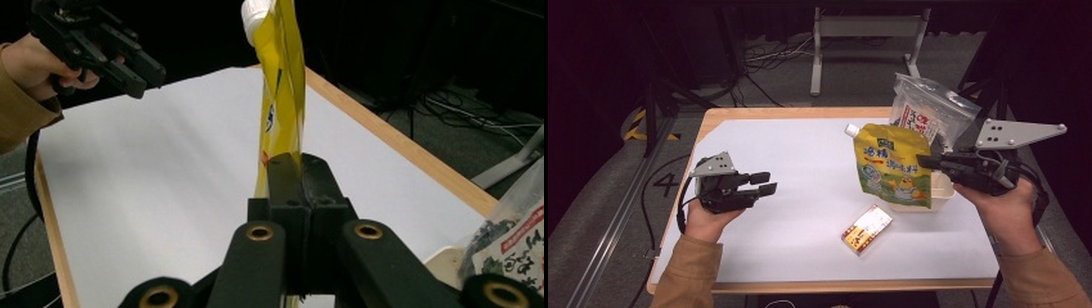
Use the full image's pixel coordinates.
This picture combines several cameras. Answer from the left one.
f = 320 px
| closer to viewer the spot at pixel [415, 72] vs the spot at pixel [243, 88] | The spot at pixel [243, 88] |
| distance from camera to the spot at pixel [406, 125] | 1.743 metres |
| the spot at pixel [348, 215] depth from viewpoint | 0.080 metres |
| the spot at pixel [316, 237] camera depth | 0.080 metres |
| depth of the spot at pixel [537, 307] | 0.051 metres |
| range to the spot at pixel [174, 101] | 0.609 metres |
| real distance the spot at pixel [415, 72] to the spot at pixel [316, 237] | 1.783 metres |
| measured distance the spot at pixel [406, 125] to the spot at pixel [537, 307] | 1.834 metres |
